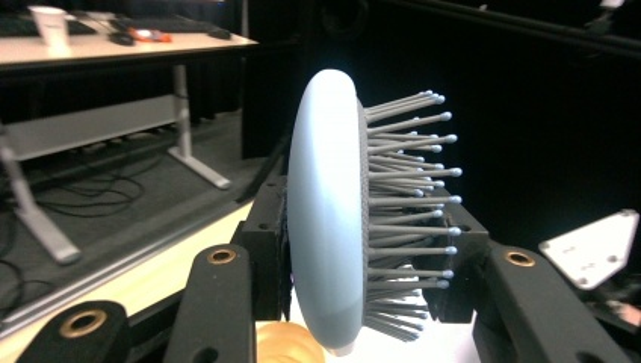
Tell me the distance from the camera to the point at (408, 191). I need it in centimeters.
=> 9.0 centimetres
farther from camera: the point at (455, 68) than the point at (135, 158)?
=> no
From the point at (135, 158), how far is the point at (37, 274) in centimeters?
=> 81.0 centimetres
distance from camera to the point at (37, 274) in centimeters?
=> 114.3 centimetres
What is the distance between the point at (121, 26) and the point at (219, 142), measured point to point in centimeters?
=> 98.7 centimetres
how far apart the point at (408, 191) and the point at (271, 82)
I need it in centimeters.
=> 160.9 centimetres
